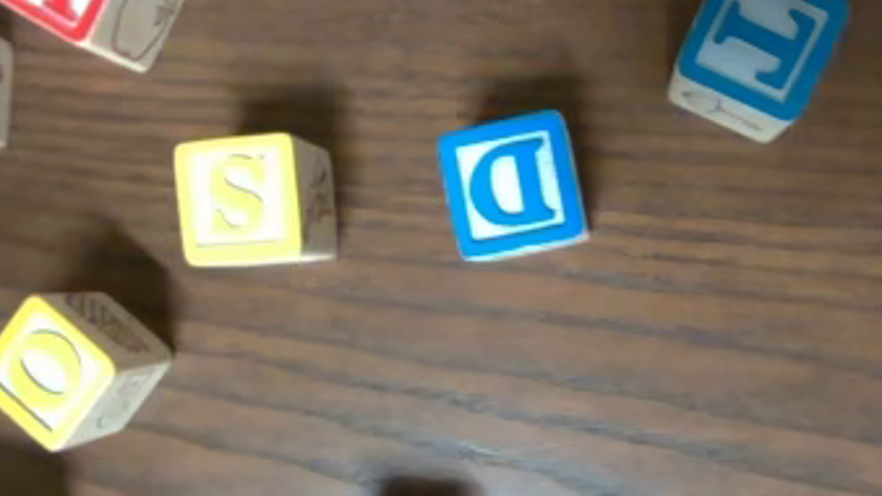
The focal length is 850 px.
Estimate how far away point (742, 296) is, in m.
0.22
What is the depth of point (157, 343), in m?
0.24
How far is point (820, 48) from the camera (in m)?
0.19
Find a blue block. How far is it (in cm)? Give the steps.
Location: (507, 160)
Endpoints: (497, 124), (526, 251)
Size in pixels = sqrt((526 - 497)^2 + (251 - 124)^2) = 130 px
Real size ≈ 3.0 cm
Depth = focal length * real size / size in pixels = 850 * 3.0 / 130 = 19.6 cm
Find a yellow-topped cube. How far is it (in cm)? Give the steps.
Location: (254, 178)
Endpoints: (180, 206), (331, 194)
Size in pixels = sqrt((331 - 180)^2 + (206 - 194)^2) = 151 px
Real size ≈ 3.7 cm
Depth = focal length * real size / size in pixels = 850 * 3.7 / 151 = 20.8 cm
